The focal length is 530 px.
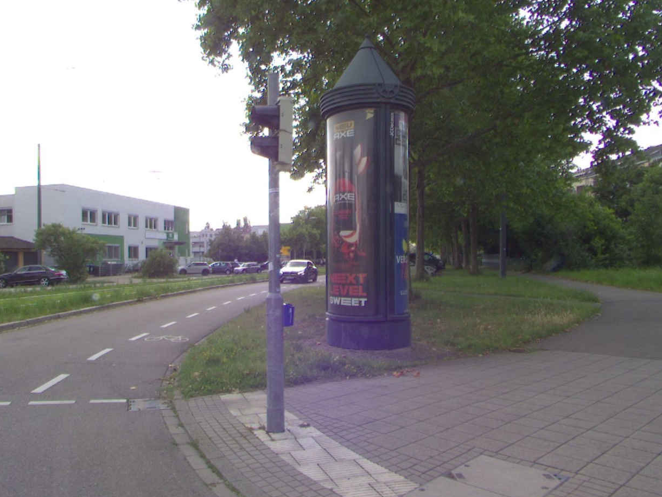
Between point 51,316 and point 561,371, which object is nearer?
point 561,371

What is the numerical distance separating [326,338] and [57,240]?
116 feet

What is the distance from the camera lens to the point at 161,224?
72007mm

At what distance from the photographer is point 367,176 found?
9.31 meters

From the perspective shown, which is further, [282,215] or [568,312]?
[568,312]

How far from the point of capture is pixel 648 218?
1365 inches

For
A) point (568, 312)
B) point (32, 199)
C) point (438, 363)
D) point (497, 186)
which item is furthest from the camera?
point (32, 199)

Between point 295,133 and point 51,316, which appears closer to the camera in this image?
point 295,133

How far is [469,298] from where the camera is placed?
61.3 ft

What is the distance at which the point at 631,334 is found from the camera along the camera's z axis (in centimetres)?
1222

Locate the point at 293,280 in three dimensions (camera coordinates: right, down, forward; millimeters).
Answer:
(-2424, 1905, 33384)

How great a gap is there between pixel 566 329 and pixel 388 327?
218 inches

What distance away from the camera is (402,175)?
9567 millimetres

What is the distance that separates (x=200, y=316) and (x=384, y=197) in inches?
281

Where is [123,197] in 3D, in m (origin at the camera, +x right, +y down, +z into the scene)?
(-25.48, -6.09, 62.90)

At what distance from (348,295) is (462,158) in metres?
13.3

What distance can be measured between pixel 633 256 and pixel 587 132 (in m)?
23.2

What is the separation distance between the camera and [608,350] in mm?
10222

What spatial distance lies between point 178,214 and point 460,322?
69.5m

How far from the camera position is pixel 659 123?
13.8 meters

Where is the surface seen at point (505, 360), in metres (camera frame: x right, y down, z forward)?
(2.86, 1.80, 9.31)

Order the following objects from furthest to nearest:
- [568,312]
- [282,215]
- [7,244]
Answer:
[7,244], [568,312], [282,215]

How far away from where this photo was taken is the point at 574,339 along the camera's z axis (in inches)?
456
